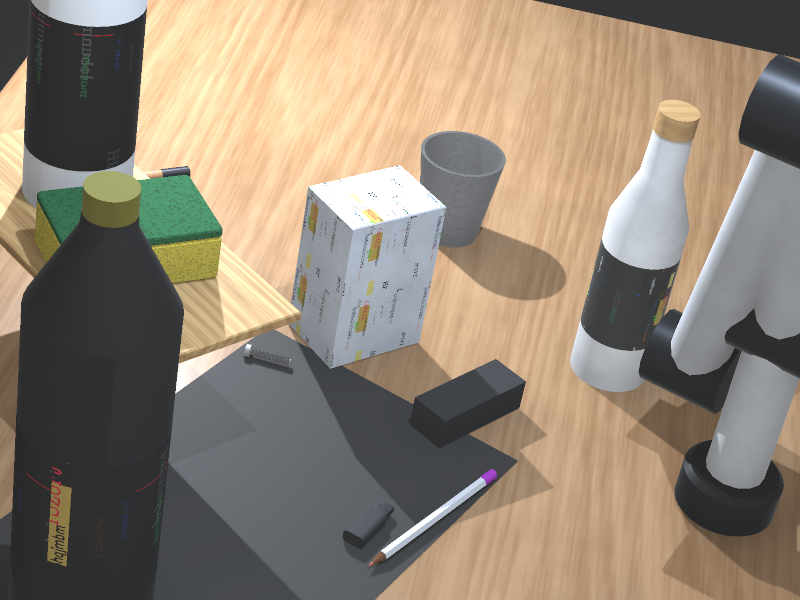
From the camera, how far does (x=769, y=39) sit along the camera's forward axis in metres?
3.868

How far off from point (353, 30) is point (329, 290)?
21.18 inches

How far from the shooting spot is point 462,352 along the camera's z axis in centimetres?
141.4

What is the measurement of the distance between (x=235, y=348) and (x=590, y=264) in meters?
0.335

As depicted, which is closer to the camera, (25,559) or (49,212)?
(25,559)

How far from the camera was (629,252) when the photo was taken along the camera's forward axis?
4.373 ft

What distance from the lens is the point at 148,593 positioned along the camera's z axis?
1.110 meters

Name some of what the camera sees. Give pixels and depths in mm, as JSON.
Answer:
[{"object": "bottle", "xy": [94, 408], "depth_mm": 990}, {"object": "bolt", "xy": [266, 355], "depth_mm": 1363}]

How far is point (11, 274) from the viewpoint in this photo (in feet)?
4.613

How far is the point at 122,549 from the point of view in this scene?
106.0 centimetres

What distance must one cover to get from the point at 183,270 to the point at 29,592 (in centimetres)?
24.5

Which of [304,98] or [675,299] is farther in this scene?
[304,98]

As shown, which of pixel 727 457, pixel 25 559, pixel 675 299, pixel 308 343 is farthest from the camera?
pixel 675 299

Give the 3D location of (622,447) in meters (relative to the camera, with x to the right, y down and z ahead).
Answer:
(0.163, 0.108, 1.350)

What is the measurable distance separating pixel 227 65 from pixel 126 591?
0.747 metres

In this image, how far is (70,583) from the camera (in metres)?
1.066

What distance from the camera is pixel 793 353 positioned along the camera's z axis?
1.194 meters

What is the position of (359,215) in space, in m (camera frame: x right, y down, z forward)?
(-0.029, -0.060, 1.314)
